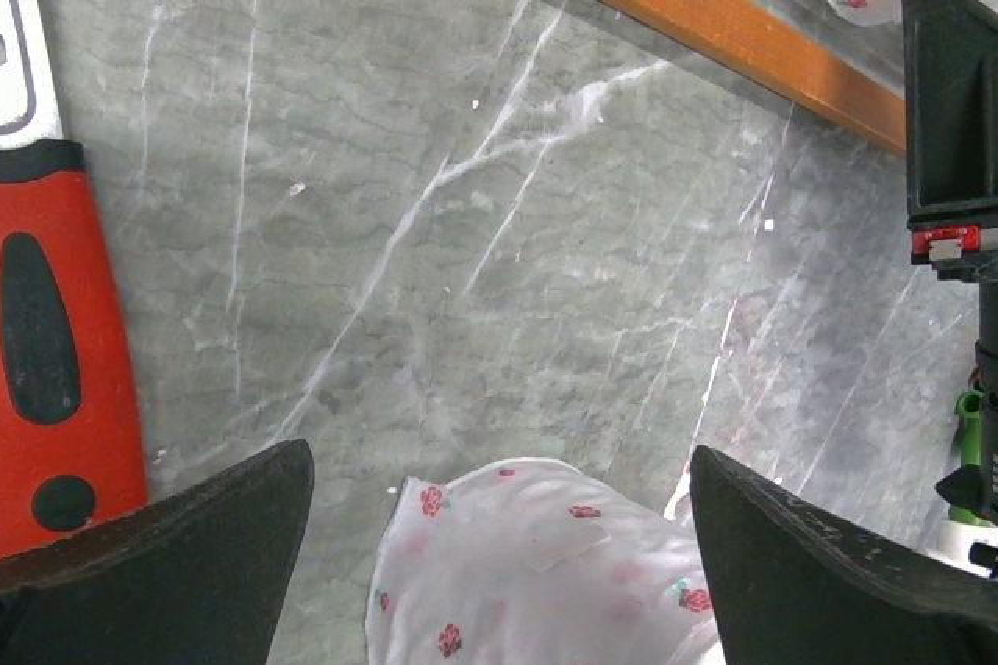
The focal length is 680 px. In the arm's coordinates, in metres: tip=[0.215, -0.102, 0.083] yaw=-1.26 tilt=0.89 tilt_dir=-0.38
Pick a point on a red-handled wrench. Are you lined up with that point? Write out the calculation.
Red-handled wrench: at (42, 430)
Spot straight below the gripper: (355, 387)
Offset right in the picture ≈ -0.080 m
Offset up in the picture ≈ 0.006 m (measured parallel to the ground, though from here the point appears below the landing spot)
Picture right, in the arm's axes = (cos(yaw), sin(yaw)) = (cos(-1.26), sin(-1.26)) = (0.306, -0.952)
Picture up, in the arm's axes = (-sin(yaw), cos(yaw)) = (0.952, 0.306)
Move = offset right × picture right + offset up × picture up = -0.080 × (0.306, -0.952) + 0.006 × (0.952, 0.306) = (-0.019, 0.078) m
Goal = tip + move = (0.215, -0.102) + (-0.019, 0.078) = (0.196, -0.024) m
Length of the move = √((-0.019)² + 0.078²) = 0.080 m
Lined up (within 0.02 m)? 0.080 ≥ 0.02, so no
